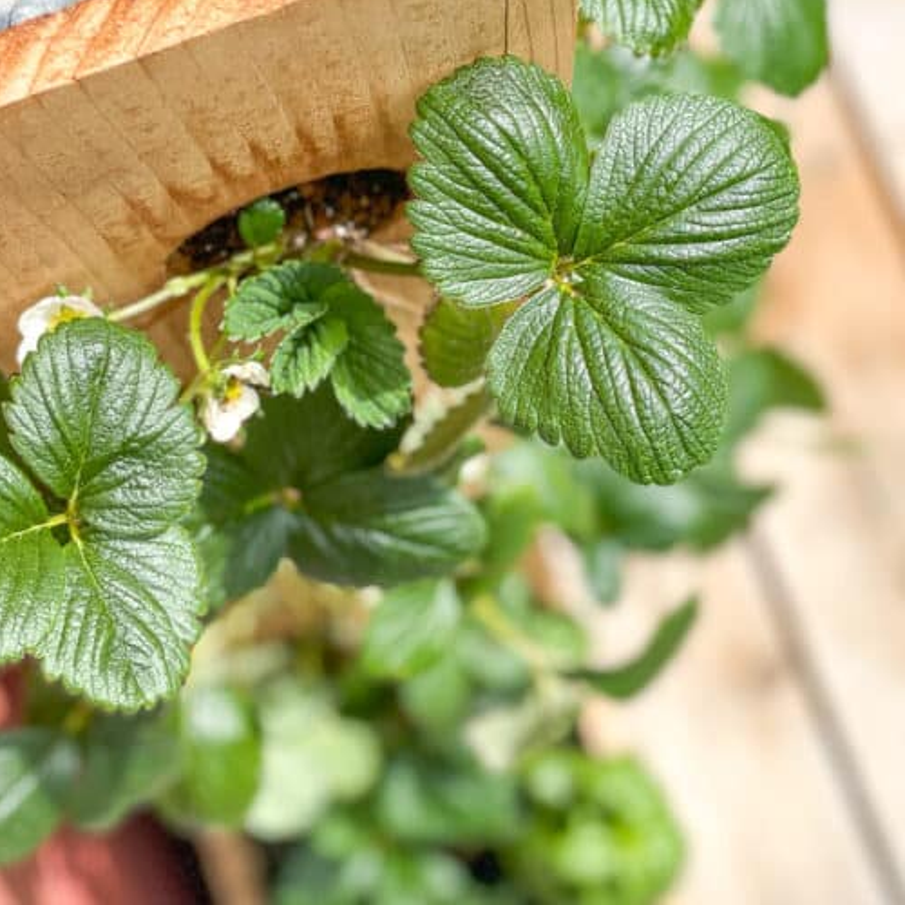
The green leaf seen at [114, 511] — how long is it? Use a full sentence. Physically, the green leaf seen at [114, 511] is about 86 millimeters in length.
How far does the white strawberry flower seen at [49, 319] sit from the green leaf seen at [114, 511]? Use a full sentence. The vector from the green leaf seen at [114, 511] to the white strawberry flower seen at [49, 319] has a length of 57 millimeters.
If I'm looking through this camera, how far away is the green leaf seen at [114, 511]? Use a full sentence. The estimated depth of the green leaf seen at [114, 511] from the camera is 487 millimeters.
